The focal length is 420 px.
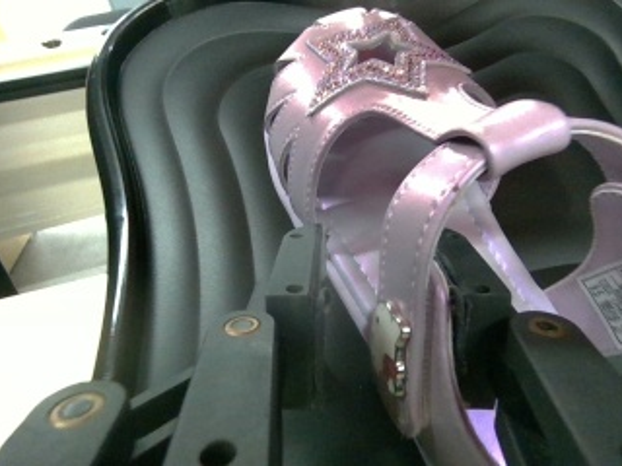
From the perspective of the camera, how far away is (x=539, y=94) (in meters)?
0.183

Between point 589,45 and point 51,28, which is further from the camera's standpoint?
point 51,28

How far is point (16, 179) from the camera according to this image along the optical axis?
3.700ft

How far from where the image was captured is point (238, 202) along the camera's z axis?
16.7 centimetres

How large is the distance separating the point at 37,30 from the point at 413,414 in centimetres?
172.4

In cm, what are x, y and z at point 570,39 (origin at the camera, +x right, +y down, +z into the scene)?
(12.6, -9.4, 19.8)

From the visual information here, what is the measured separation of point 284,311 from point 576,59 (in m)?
0.199

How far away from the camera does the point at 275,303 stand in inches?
3.00

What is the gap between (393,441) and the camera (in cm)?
10.5

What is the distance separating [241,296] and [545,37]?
18.7 cm

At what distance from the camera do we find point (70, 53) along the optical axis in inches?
40.70

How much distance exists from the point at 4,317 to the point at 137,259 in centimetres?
30.9

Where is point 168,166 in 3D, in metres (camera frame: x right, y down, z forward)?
(-0.059, -0.028, 0.177)

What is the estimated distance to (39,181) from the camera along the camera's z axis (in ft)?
3.762

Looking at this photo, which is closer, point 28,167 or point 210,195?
point 210,195

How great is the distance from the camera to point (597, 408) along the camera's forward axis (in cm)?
5.3
